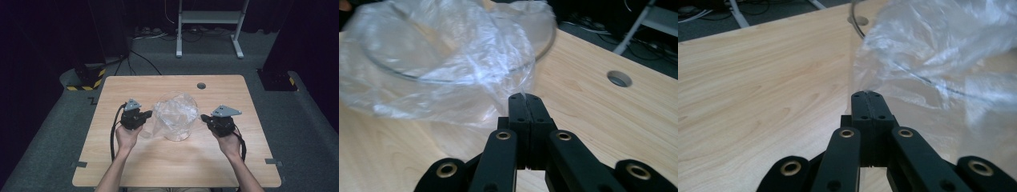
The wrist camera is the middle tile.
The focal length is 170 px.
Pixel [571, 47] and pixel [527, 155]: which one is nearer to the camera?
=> Pixel [527, 155].
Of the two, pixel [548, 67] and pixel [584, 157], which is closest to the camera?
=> Pixel [584, 157].
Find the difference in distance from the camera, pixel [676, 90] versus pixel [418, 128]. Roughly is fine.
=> Approx. 9 centimetres.
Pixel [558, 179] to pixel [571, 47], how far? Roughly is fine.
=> Approx. 41 centimetres.
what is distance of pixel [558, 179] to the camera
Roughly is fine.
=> Approx. 6 centimetres.
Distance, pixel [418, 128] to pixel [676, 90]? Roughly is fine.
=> Approx. 48 centimetres.
